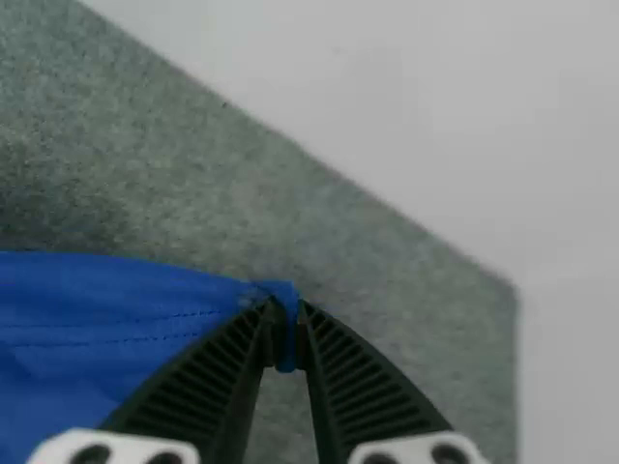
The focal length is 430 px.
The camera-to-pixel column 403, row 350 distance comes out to 48 centimetres.
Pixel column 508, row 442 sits 52 centimetres from the camera.
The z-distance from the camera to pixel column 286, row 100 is 47 centimetres.
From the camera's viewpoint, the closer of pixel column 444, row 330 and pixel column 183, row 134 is pixel column 183, row 134.
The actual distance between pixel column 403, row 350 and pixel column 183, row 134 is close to 32 centimetres.
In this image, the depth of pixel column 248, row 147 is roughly 46 centimetres.
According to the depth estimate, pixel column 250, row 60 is 44 centimetres from the camera.
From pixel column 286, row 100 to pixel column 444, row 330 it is 33 centimetres.
